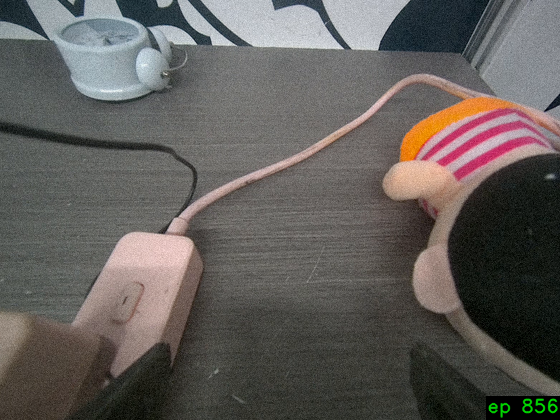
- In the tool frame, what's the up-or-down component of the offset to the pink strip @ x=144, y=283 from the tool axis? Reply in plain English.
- Go 0.3cm up.
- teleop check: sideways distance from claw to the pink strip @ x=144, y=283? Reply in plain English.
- 8.1cm to the left, approximately.
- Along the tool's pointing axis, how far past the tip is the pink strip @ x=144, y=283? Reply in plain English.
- Estimated 3.4cm.
